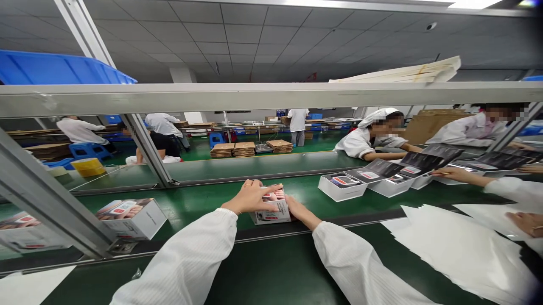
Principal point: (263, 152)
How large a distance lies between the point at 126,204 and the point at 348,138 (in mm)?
1395

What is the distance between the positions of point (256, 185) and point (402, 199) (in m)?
0.688

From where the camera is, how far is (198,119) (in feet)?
17.418

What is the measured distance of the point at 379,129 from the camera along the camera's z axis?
99.5 cm

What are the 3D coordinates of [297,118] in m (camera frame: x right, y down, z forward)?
(0.854, -1.135, 3.311)

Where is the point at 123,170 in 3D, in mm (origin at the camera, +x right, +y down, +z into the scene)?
(-1032, 166, 985)

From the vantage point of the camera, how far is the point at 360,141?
1.007 metres

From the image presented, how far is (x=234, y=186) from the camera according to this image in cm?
61.5

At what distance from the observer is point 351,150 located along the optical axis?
0.998 metres

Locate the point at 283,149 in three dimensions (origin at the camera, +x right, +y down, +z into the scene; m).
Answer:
(0.493, -0.108, 3.116)

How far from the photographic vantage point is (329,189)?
1.829 ft

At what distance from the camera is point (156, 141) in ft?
5.320

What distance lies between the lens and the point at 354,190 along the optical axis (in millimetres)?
521

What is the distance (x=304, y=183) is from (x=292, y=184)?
6.2cm

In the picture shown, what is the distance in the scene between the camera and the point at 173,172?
1.452m
